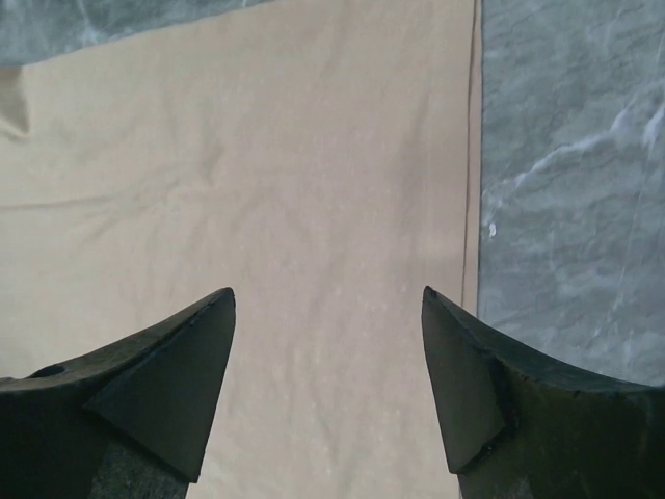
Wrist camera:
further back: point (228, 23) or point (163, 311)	point (163, 311)
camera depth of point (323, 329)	274mm
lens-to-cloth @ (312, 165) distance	259mm
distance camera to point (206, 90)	273mm
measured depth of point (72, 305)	340mm
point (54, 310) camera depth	347mm
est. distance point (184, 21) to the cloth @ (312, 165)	132mm
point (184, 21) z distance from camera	270mm
